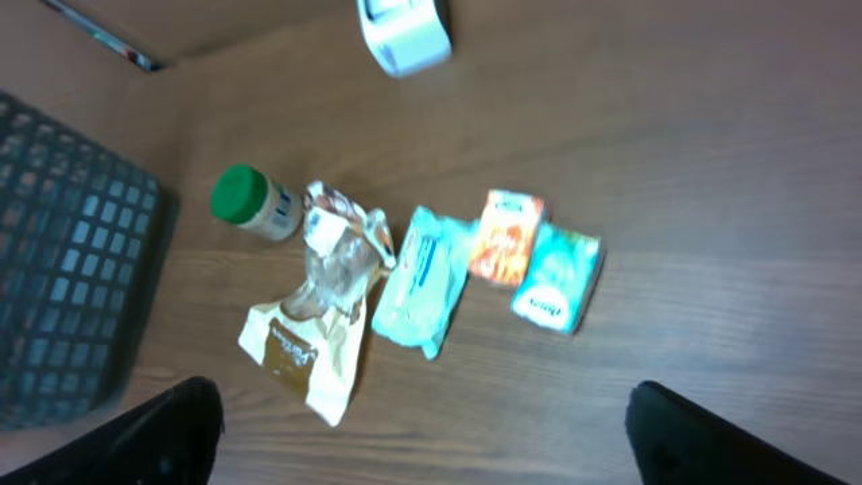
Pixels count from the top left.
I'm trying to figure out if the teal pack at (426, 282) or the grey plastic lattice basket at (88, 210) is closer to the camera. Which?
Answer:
teal pack
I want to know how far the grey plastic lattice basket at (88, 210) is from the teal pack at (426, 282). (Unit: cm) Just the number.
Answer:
45.7
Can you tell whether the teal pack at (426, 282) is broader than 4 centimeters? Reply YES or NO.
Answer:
YES
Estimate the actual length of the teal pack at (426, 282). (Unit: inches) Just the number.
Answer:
5.0
